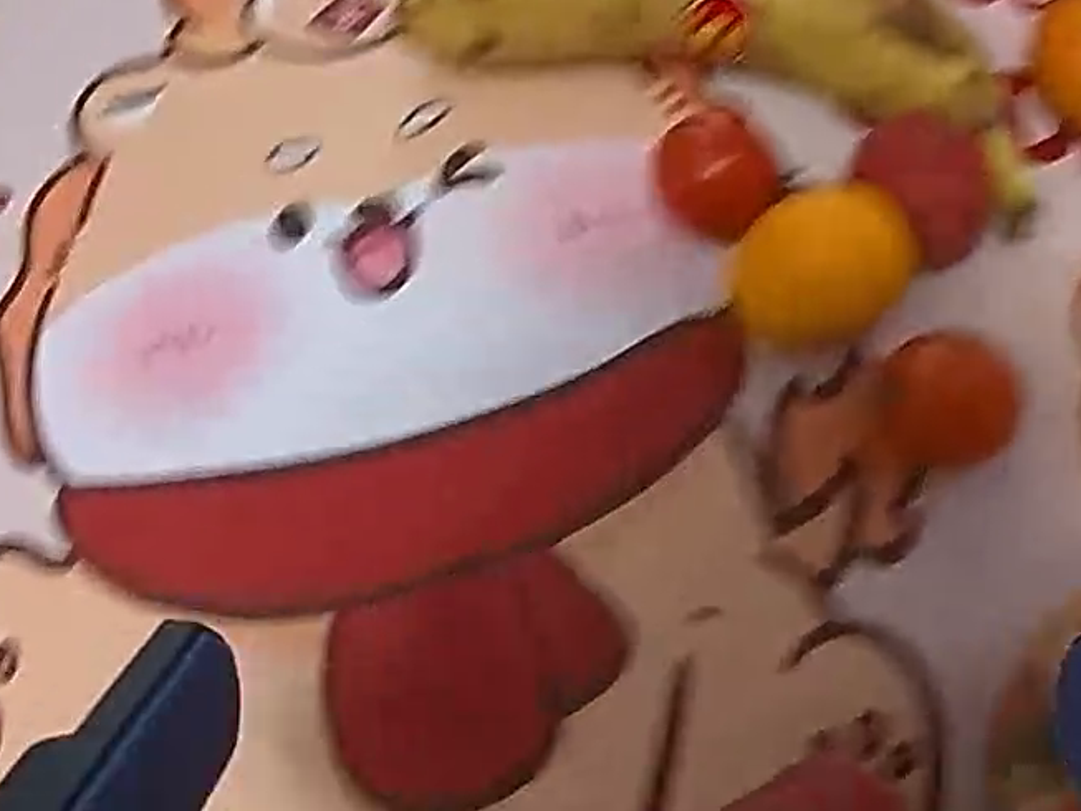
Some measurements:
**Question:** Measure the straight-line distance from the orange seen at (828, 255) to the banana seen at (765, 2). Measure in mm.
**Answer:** I'd say 64mm.

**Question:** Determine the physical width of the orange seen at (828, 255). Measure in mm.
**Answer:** 37mm wide.

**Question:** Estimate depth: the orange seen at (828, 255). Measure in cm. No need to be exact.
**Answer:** Maybe 19cm.

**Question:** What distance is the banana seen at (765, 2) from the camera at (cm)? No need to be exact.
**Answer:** Its depth is about 21cm.

